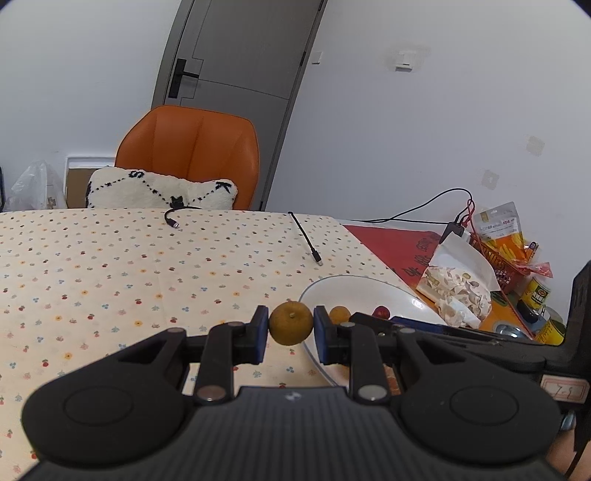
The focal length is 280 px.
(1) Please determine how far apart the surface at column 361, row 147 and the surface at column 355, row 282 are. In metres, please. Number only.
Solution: 1.012
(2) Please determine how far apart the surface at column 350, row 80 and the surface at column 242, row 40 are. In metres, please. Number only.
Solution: 0.701
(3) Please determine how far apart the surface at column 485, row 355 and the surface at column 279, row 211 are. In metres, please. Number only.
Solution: 1.738
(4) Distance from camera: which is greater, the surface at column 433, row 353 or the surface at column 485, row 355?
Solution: surface at column 485, row 355
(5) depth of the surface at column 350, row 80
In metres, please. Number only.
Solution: 1.203
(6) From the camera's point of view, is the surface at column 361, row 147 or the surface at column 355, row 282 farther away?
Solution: surface at column 361, row 147
